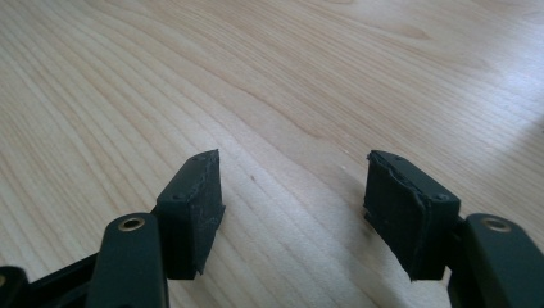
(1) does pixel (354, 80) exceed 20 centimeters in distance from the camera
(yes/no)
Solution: No.
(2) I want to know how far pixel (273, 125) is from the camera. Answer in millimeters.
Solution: 128 millimeters from the camera.
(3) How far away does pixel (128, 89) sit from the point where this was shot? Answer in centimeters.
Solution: The camera is 14.1 centimeters from pixel (128, 89).
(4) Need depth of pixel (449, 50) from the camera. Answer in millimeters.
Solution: Close to 150 millimeters.
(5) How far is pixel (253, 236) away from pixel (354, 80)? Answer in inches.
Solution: roughly 3.6 inches
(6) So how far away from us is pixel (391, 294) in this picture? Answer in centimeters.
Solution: Its depth is about 9.2 centimeters.
